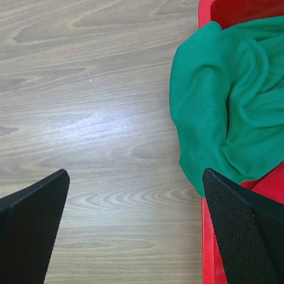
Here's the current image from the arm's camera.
Q: distance between the red bin seen at 208,239 and the crumpled green t-shirt seen at 236,100 (m)? Answer in a sentence.

The actual distance between the red bin seen at 208,239 and the crumpled green t-shirt seen at 236,100 is close to 0.159m.

Q: distance between the point at 12,254 and the point at 1,204 (m)? Answer in a sentence.

The actual distance between the point at 12,254 and the point at 1,204 is close to 0.020m.

Q: distance between the point at 245,92 and the point at 233,16 (m)? Answer in a sentence.

The actual distance between the point at 245,92 and the point at 233,16 is close to 0.099m.

Q: distance between the point at 171,192 and the point at 65,175 (m)? Answer in a sentence.

The actual distance between the point at 171,192 and the point at 65,175 is close to 0.230m.

At what distance from the camera does the crumpled green t-shirt seen at 236,100 appear (m)? Answer in a sentence.

The distance from the camera to the crumpled green t-shirt seen at 236,100 is 0.258m.

